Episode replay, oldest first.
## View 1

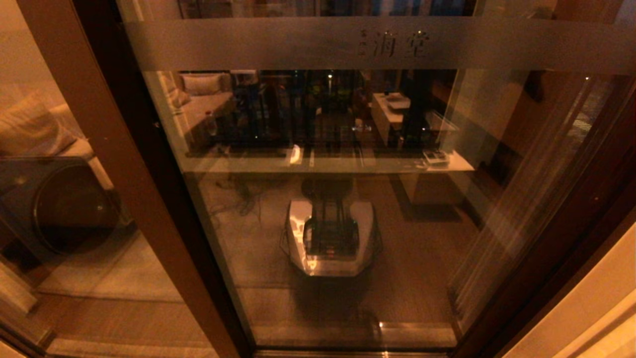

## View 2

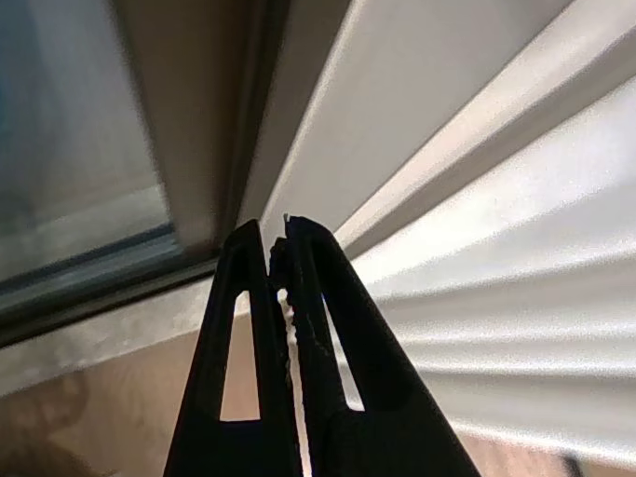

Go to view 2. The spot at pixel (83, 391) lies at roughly one hundred twenty-six centimetres from the camera.
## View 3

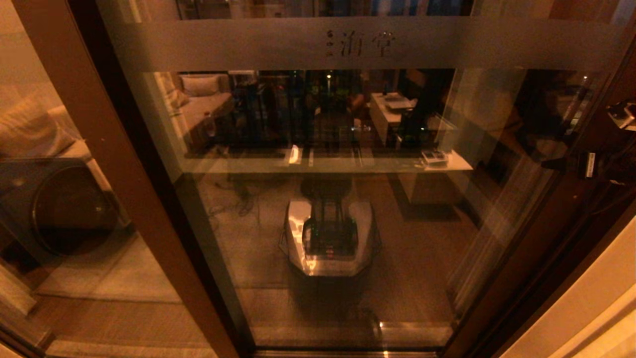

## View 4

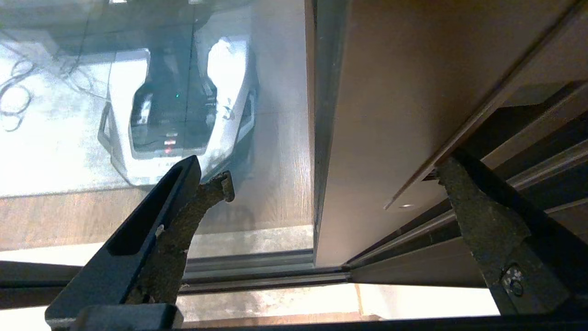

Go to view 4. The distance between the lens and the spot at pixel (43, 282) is ninety-five centimetres.
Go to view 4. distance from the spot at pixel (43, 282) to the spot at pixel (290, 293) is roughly eighty-two centimetres
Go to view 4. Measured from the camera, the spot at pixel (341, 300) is one hundred twelve centimetres away.
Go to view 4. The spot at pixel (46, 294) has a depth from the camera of ninety-five centimetres.
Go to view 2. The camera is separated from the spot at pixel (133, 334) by one hundred twenty-four centimetres.
